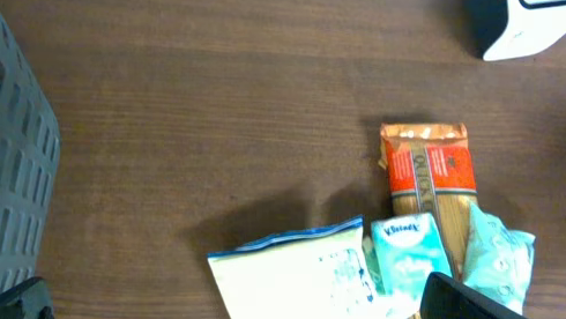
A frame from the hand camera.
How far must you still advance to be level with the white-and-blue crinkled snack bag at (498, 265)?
17.1 cm.
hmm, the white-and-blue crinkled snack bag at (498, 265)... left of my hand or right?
Right.
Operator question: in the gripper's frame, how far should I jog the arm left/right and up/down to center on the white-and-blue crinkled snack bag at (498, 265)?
Right by 21.7 cm, down by 13.9 cm.
